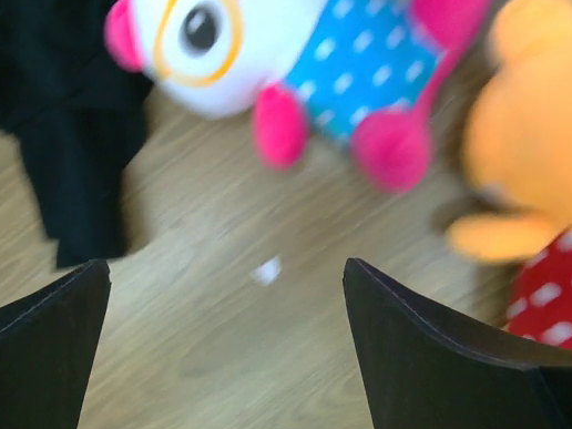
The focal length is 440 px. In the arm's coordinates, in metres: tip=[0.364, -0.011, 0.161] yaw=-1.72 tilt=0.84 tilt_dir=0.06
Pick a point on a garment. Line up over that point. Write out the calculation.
Garment: pixel (368, 60)
Spot straight below the gripper: (283, 229)
Error right in the image ≈ 0.052 m
Error up in the image ≈ 0.091 m
Image right, in the arm's axes = (cos(yaw), sin(yaw)) = (cos(-1.72), sin(-1.72)) = (-0.149, -0.989)
Image up, in the arm's axes = (-sin(yaw), cos(yaw)) = (0.989, -0.149)
Move = error right × image right + error up × image up = 0.052 × (-0.149, -0.989) + 0.091 × (0.989, -0.149) = (0.082, -0.065) m
Target = tip + move = (0.364, -0.011) + (0.082, -0.065) = (0.446, -0.076) m
Length of the move = √(0.082² + (-0.065)²) = 0.105 m
Lined up already (within 0.02 m)? 0.105 ≥ 0.02, so no
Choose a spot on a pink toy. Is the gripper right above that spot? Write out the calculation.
Pink toy: pixel (235, 27)
Spot straight below the gripper: (283, 229)
Error right in the image ≈ -0.011 m
Error up in the image ≈ 0.107 m
Image right, in the arm's axes = (cos(yaw), sin(yaw)) = (cos(-1.72), sin(-1.72)) = (-0.149, -0.989)
Image up, in the arm's axes = (-sin(yaw), cos(yaw)) = (0.989, -0.149)
Move = error right × image right + error up × image up = -0.011 × (-0.149, -0.989) + 0.107 × (0.989, -0.149) = (0.107, -0.005) m
Target = tip + move = (0.364, -0.011) + (0.107, -0.005) = (0.471, -0.016) m
Length of the move = √(0.107² + (-0.005)²) = 0.107 m
Lined up (within 0.02 m)? 0.107 ≥ 0.02, so no
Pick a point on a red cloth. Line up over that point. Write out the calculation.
Red cloth: pixel (551, 310)
Spot straight below the gripper: (283, 229)
Error right in the image ≈ 0.140 m
Error up in the image ≈ -0.034 m
Image right, in the arm's axes = (cos(yaw), sin(yaw)) = (cos(-1.72), sin(-1.72)) = (-0.149, -0.989)
Image up, in the arm's axes = (-sin(yaw), cos(yaw)) = (0.989, -0.149)
Move = error right × image right + error up × image up = 0.140 × (-0.149, -0.989) + (-0.034) × (0.989, -0.149) = (-0.054, -0.133) m
Target = tip + move = (0.364, -0.011) + (-0.054, -0.133) = (0.310, -0.144) m
Length of the move = √((-0.054)² + (-0.133)²) = 0.144 m
Lined up already (within 0.02 m)? 0.144 ≥ 0.02, so no
